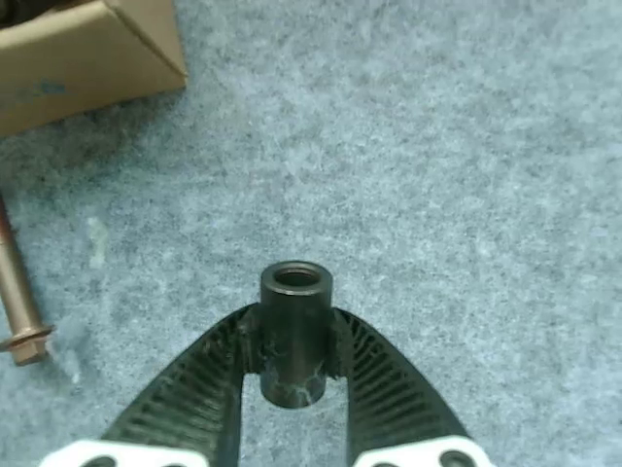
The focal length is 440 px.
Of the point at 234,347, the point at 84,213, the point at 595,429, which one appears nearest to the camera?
the point at 234,347

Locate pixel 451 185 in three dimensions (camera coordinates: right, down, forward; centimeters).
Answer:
(4.6, -1.7, 15.5)

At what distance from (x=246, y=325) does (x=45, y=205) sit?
112 mm

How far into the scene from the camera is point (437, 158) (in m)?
0.156

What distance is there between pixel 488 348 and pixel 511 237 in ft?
0.129

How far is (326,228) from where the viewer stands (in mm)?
159

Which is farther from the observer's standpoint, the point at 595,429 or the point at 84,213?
the point at 84,213

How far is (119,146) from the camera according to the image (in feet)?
0.555

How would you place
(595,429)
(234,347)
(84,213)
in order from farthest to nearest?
(84,213), (595,429), (234,347)

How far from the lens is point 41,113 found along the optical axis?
162mm

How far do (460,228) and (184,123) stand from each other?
10.9 centimetres

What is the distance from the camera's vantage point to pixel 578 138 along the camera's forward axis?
15.2 cm

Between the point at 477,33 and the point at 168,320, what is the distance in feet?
0.502

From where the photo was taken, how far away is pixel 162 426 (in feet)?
0.262

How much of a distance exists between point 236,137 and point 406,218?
70 millimetres

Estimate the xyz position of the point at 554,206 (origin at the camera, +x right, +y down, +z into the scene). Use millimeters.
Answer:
(80, -9, 152)

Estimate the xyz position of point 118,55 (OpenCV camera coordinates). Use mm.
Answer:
(-63, -55, 136)

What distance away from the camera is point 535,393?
150mm

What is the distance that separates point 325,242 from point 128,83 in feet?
0.293

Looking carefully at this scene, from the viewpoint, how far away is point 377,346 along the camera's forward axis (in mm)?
108

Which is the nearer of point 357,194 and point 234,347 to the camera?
point 234,347

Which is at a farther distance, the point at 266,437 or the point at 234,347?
the point at 266,437

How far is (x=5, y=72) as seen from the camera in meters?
0.130
